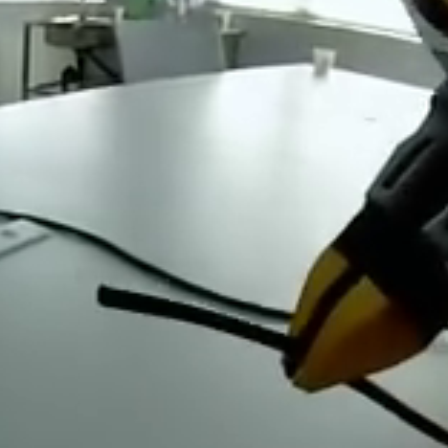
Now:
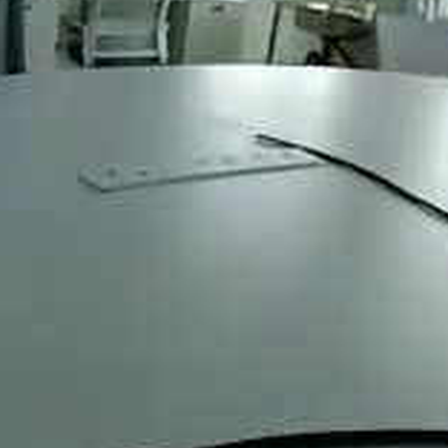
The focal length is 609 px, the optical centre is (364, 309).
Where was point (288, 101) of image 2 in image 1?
[19, 151]
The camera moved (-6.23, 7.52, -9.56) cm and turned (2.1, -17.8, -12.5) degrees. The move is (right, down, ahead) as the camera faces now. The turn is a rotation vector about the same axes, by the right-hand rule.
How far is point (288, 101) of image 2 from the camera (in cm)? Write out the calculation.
Same point in image 1: (19, 151)
Lens distortion: too large to triangulate
Estimated depth ≈ 101.1 cm
